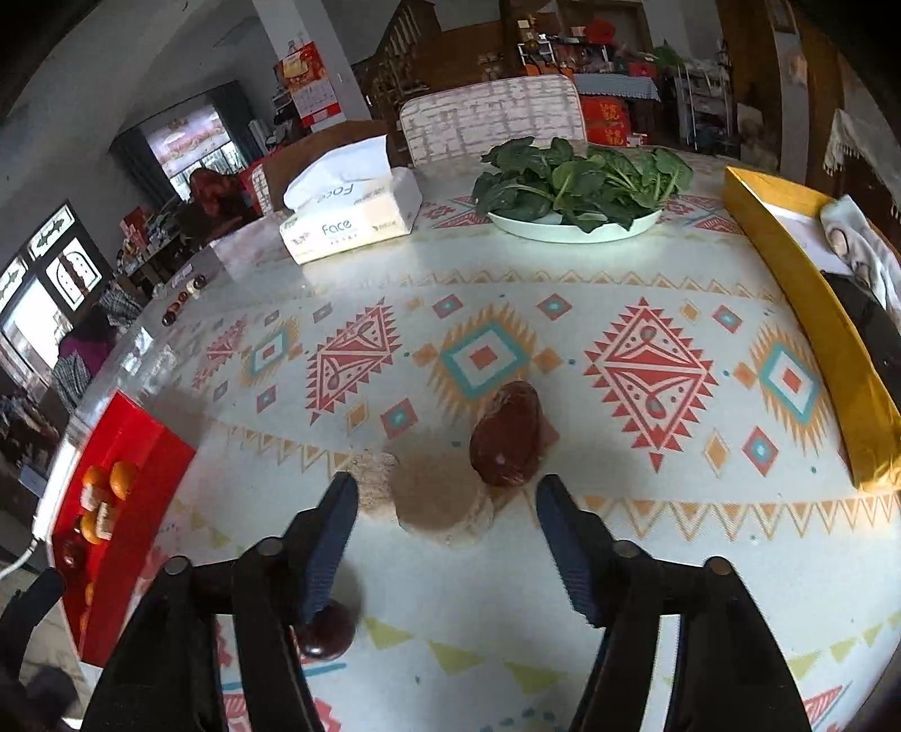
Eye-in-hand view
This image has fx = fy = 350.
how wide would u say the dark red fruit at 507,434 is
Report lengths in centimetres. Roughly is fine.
About 3 centimetres, judging by the image.
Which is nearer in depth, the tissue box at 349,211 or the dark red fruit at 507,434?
The dark red fruit is closer.
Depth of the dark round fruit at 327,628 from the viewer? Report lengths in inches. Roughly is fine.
Roughly 4 inches.
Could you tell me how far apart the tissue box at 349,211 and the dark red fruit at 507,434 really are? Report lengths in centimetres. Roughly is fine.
Around 27 centimetres, point to point.
